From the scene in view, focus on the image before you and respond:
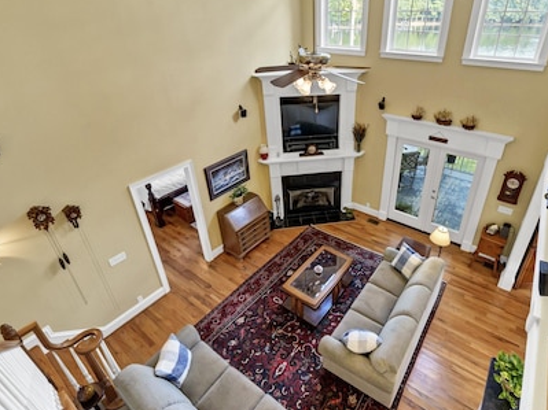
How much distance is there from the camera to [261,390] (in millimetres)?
3688

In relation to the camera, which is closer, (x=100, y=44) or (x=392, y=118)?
(x=100, y=44)

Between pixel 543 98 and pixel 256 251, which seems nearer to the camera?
pixel 543 98

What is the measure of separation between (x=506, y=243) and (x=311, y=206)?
3.59 meters

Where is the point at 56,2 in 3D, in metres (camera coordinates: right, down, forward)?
(-2.02, -1.96, 3.23)

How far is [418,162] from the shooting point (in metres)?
5.57

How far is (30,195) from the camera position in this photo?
3.66 metres

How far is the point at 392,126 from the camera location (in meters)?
5.43

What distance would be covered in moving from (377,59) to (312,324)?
171 inches

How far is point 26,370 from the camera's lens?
1.86 metres

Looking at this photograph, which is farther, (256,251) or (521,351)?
(256,251)

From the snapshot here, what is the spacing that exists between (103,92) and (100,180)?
1017mm

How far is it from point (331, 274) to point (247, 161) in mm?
2555

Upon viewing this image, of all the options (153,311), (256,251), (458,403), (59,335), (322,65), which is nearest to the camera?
(322,65)

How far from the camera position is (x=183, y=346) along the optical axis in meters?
3.82

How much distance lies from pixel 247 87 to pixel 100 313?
3882mm

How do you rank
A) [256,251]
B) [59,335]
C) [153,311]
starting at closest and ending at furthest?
[59,335] < [153,311] < [256,251]

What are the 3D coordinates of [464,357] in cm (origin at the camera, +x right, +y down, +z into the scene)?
(249, 194, 401)

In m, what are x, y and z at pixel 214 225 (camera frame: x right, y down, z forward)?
(-0.95, 0.31, 5.88)

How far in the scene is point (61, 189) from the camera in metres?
3.85

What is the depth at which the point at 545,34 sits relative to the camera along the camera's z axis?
347cm

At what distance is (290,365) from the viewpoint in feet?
13.9

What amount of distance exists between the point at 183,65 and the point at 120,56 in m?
0.81
